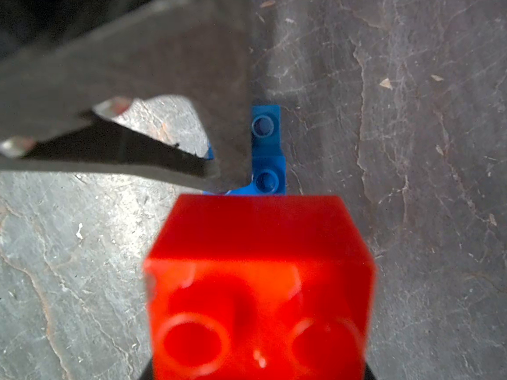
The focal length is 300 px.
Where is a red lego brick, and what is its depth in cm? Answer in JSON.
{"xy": [261, 266], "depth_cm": 5.4}
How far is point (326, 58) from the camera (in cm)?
13.9
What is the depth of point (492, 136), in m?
0.146
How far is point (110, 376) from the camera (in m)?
0.170
